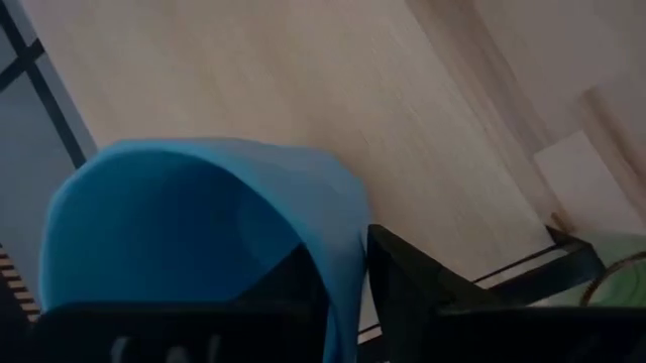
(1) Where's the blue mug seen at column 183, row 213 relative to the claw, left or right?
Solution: Left.
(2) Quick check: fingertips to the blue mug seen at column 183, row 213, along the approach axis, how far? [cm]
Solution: Roughly 2.0cm ahead of the tips.
